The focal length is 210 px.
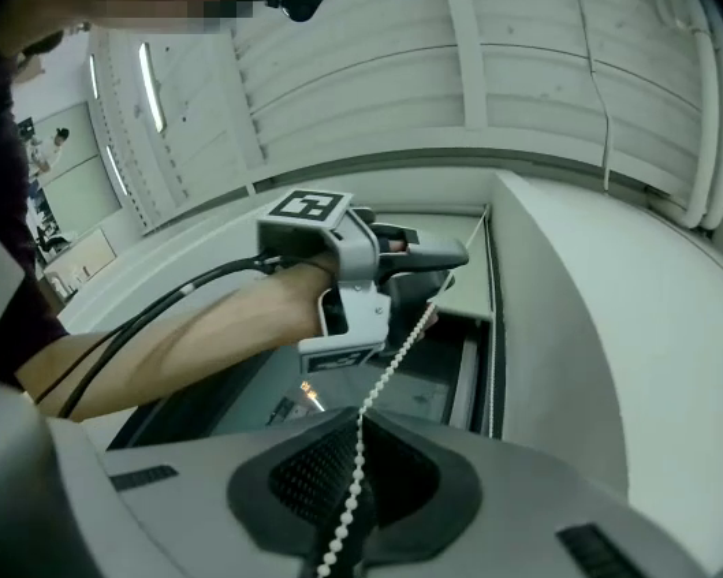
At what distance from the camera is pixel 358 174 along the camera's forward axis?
104.8 cm

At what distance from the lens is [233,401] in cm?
37.0

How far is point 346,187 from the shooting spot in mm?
1116

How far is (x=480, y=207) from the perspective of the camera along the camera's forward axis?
0.87 meters

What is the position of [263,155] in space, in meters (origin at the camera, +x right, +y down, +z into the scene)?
(-0.812, -1.131, 1.484)

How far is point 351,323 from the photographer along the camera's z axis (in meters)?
0.13

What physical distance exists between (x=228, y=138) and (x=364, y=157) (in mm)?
1247

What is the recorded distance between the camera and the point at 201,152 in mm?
1615

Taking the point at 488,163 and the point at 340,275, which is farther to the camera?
the point at 488,163

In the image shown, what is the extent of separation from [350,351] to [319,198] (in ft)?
0.41

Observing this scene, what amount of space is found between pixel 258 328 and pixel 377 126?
137.8 centimetres

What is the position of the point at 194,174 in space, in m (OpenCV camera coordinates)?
(-1.891, -1.350, 1.838)

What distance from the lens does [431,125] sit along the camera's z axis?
0.96 metres

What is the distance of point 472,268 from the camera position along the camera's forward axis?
1.935ft

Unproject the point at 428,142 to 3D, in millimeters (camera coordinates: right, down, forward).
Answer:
(332, -733, 900)

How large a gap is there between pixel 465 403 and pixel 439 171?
973 mm

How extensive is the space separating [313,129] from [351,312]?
5.201ft

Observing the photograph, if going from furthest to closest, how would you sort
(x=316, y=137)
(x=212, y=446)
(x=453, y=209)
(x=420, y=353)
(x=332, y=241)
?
(x=316, y=137) → (x=453, y=209) → (x=420, y=353) → (x=332, y=241) → (x=212, y=446)

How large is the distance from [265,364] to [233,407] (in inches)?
4.79

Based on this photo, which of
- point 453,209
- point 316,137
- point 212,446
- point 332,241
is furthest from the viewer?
point 316,137

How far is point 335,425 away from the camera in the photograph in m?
0.08

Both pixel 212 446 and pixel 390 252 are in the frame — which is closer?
pixel 212 446
